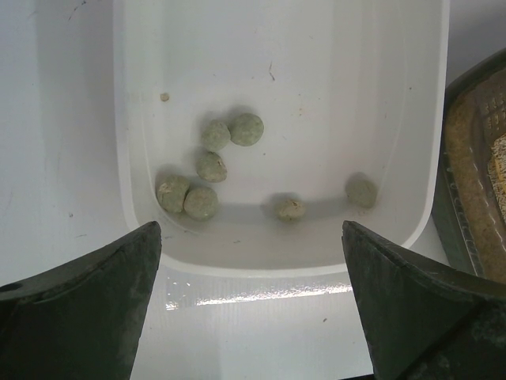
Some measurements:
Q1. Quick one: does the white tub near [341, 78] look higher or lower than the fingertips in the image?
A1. Higher

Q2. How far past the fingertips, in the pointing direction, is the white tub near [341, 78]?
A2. Approx. 227 millimeters

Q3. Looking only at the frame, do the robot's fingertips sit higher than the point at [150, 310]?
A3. Yes

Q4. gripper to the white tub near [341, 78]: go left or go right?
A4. Right

